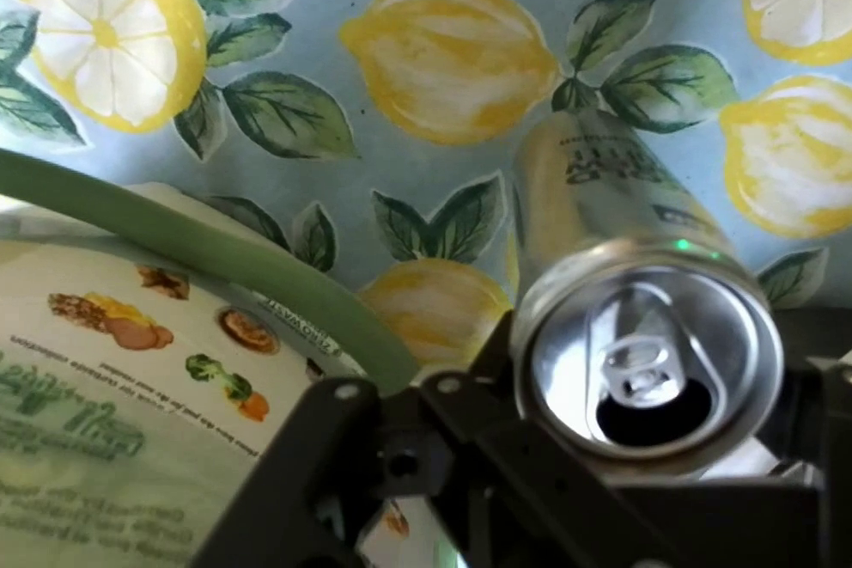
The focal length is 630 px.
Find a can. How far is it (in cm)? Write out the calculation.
Position in the image: (647, 345)
Edges: (520, 294), (764, 298)
Size in the image = sqrt((764 - 520)^2 + (298 - 294)^2) = 244 px
Physical size: about 5.1 cm
Depth = focal length * physical size / size in the image = 630 * 5.1 / 244 = 13.2 cm
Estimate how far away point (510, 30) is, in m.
0.25
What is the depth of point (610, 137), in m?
0.22
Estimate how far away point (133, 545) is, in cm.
11.2
